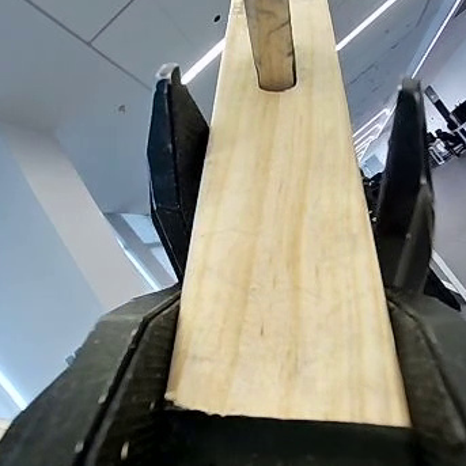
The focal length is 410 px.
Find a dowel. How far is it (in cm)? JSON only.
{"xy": [265, 2], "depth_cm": 10.4}
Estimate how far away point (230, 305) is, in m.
0.081
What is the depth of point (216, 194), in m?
0.098
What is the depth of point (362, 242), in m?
0.086
